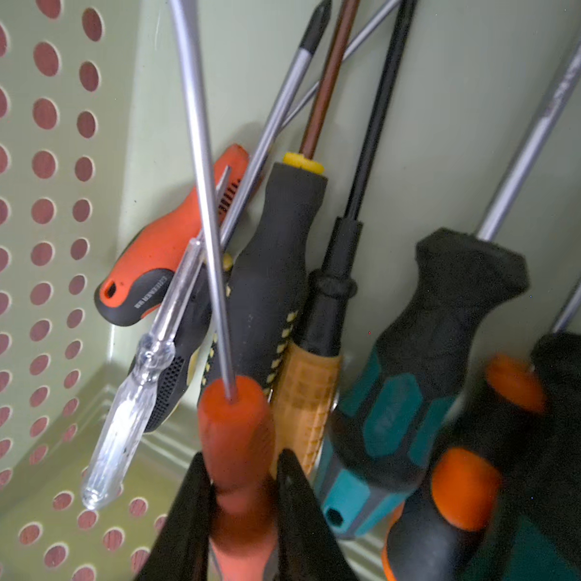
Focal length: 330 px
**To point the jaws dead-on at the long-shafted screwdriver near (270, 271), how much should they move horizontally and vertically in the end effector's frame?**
1 centimetre to the right; 5 centimetres up

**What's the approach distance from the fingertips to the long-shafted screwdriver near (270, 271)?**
~3 centimetres

